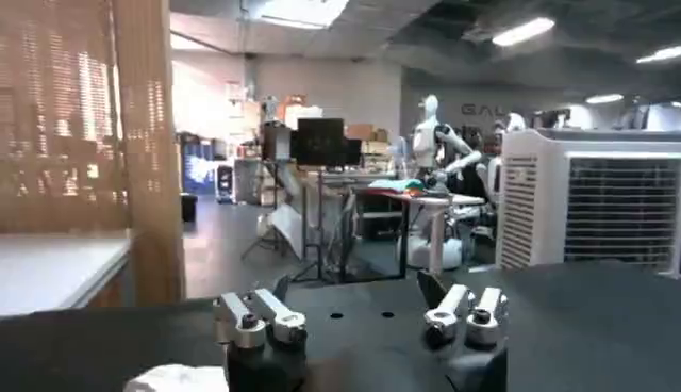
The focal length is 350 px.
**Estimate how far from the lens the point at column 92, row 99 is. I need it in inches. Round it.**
44 in

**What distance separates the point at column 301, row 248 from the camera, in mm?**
3656 mm

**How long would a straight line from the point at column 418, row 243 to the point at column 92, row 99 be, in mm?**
2650 mm

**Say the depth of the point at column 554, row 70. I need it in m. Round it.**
6.96 m

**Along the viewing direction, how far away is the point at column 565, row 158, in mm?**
1335 mm

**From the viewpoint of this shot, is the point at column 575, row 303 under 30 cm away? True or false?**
false

